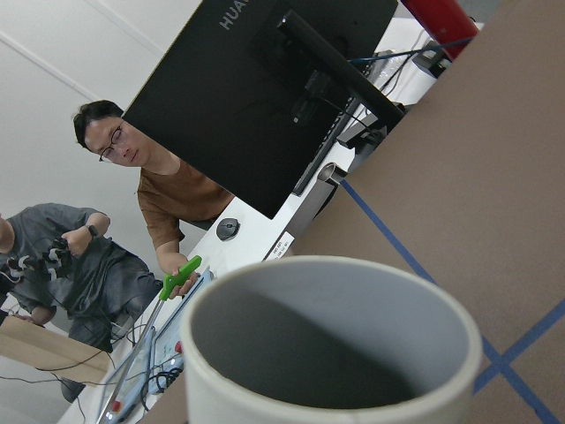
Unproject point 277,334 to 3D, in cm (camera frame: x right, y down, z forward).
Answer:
(-0.2, 4.7, 15.5)

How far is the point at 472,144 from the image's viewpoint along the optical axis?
1.612 feet

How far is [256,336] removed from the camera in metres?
0.151

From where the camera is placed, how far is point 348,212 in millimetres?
666

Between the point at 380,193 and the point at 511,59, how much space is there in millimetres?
235

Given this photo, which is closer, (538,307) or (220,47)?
(538,307)

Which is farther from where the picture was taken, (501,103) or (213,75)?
(213,75)

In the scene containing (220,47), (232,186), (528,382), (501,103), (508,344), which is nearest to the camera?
(528,382)

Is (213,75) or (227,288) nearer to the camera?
(227,288)

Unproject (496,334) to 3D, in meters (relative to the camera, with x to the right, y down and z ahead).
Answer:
(0.190, 0.111, 0.365)

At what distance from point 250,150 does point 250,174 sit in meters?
0.044

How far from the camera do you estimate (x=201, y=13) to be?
0.647m

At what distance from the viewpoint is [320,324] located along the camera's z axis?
0.517ft

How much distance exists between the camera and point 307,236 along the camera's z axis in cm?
76.1

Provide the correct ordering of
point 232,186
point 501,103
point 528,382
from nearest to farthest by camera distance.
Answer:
point 528,382 < point 501,103 < point 232,186

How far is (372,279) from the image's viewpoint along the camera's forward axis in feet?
0.487

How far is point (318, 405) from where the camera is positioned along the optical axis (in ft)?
0.531

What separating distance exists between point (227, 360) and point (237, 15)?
25.28 inches

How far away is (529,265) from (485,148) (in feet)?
0.525

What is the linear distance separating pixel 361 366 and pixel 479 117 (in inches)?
17.21

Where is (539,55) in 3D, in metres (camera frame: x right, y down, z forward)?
(0.292, -0.177, 0.463)

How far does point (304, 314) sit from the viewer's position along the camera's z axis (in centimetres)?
15.6

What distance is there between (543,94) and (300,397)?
43.7cm
